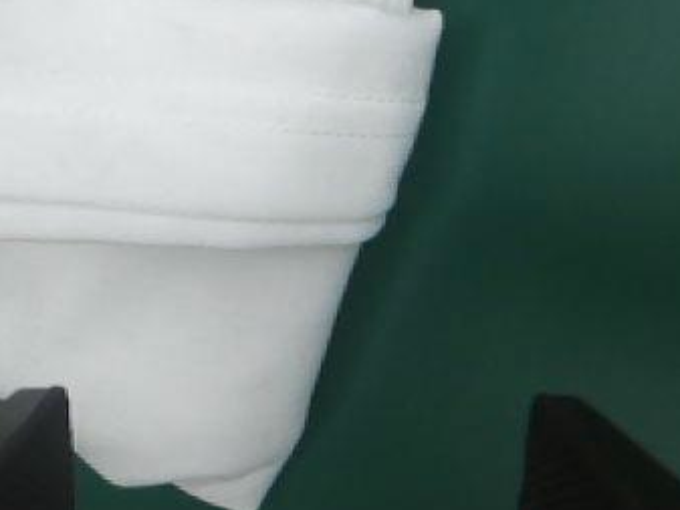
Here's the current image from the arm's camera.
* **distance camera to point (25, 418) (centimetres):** 10.7
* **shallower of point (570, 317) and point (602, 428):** point (602, 428)
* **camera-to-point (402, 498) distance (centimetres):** 20.5
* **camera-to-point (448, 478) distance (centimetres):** 19.9
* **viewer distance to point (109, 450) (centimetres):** 21.1
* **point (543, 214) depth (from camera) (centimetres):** 18.5
